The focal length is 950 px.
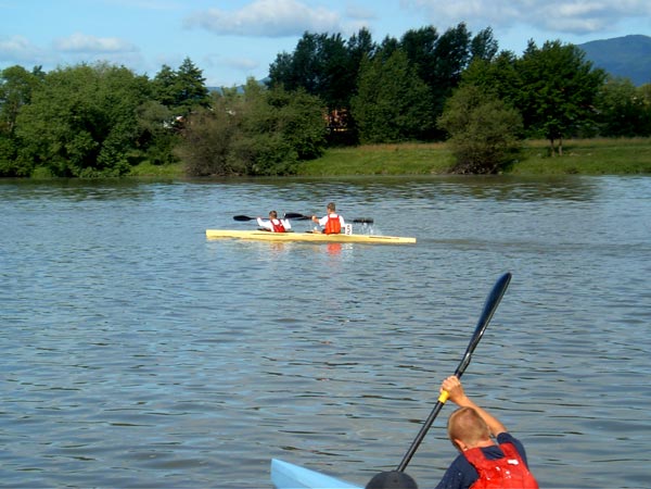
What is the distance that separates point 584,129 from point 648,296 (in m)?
56.4

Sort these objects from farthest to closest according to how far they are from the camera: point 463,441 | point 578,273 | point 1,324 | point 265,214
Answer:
point 265,214, point 578,273, point 1,324, point 463,441

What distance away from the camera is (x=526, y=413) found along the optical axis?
9.41 meters

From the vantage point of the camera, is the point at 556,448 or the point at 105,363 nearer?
the point at 556,448

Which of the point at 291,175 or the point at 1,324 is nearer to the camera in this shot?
the point at 1,324

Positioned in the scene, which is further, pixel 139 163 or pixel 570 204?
pixel 139 163

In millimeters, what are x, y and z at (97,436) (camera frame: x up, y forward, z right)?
(-1808, 8930, -2157)

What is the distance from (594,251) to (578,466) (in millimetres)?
14843

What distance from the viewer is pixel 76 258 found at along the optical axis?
2309 cm

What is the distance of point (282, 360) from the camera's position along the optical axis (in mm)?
11719

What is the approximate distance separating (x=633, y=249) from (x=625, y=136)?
173 ft

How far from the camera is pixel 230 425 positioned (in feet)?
30.1

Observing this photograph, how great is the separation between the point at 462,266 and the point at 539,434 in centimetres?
1149

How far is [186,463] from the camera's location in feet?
27.0

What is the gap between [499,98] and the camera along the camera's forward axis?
6994cm

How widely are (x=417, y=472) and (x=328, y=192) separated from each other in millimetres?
39540

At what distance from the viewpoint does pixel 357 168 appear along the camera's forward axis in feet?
225

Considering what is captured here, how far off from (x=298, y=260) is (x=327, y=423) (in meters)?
13.1

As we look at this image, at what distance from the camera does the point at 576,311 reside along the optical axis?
1476 centimetres

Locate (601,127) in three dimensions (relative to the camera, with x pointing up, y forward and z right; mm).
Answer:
(9211, 74688, 21807)

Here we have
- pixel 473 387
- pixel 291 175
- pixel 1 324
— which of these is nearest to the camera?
pixel 473 387

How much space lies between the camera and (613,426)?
9.00m

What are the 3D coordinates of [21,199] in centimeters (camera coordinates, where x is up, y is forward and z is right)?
(224, 4712, -1517)
